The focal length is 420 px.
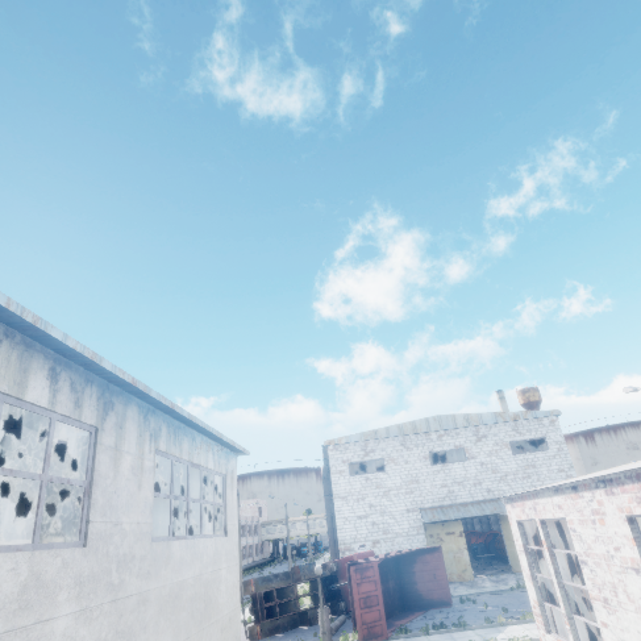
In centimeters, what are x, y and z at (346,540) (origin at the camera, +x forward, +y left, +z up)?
(3015, -200, -1659)

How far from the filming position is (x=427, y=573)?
2278cm

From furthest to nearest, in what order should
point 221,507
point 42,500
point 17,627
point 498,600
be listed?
point 498,600
point 221,507
point 42,500
point 17,627

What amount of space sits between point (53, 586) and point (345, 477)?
27959mm

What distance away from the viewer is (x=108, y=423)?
333 inches

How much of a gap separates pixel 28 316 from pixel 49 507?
560 inches

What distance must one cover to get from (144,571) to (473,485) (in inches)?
1105

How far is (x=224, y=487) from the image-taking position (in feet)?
49.1

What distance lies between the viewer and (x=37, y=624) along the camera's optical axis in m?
5.83

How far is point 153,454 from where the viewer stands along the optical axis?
10051 millimetres

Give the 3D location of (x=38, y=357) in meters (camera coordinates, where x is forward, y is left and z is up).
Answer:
(6.90, 4.51, -0.65)

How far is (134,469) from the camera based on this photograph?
359 inches

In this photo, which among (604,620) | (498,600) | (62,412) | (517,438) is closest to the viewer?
(62,412)

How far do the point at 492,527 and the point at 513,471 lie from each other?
76.1 ft

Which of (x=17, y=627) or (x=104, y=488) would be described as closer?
(x=17, y=627)

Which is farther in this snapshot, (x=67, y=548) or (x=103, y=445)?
(x=103, y=445)

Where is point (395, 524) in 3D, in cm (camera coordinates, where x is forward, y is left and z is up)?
(3028, -566, -1549)

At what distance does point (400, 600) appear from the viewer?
22.1m

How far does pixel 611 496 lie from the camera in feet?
25.8

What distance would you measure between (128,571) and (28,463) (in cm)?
1214

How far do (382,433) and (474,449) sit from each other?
7320 millimetres

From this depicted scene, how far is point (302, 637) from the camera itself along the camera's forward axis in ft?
64.6

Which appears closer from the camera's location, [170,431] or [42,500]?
[42,500]
